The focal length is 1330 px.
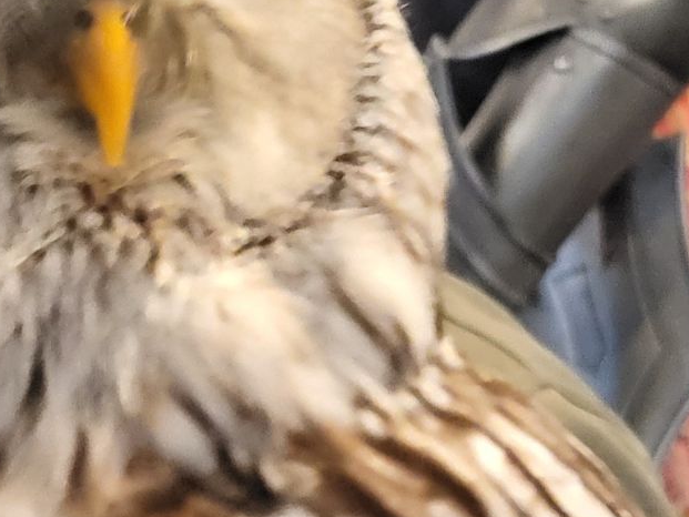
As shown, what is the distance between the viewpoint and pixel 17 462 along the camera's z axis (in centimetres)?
33

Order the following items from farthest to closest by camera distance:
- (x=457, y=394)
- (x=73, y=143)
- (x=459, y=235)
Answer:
1. (x=459, y=235)
2. (x=457, y=394)
3. (x=73, y=143)

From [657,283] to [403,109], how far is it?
502 mm

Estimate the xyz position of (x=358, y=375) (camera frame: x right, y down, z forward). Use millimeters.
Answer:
(3, 32, 372)

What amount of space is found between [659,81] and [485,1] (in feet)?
0.43

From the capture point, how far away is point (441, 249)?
0.43 metres

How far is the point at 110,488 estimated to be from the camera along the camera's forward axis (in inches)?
12.8

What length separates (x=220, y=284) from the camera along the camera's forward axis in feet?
1.16

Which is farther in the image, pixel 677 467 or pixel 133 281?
pixel 677 467

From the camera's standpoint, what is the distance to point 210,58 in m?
0.34

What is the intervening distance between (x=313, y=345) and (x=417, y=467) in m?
0.04

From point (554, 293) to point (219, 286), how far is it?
0.58m

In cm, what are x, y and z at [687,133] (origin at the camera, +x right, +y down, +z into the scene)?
(22, -8, 91)

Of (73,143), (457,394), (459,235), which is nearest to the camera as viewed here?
(73,143)

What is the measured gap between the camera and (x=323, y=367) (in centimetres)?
37

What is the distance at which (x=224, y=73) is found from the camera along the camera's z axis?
0.34 m

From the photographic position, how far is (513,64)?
874 mm

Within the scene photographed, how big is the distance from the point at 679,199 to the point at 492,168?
0.12m

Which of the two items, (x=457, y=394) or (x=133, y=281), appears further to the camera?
(x=457, y=394)

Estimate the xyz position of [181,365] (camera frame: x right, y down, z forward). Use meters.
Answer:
(-0.04, 0.03, 0.34)

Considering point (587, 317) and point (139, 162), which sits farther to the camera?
point (587, 317)

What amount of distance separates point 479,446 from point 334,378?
49mm

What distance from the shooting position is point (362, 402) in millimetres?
371
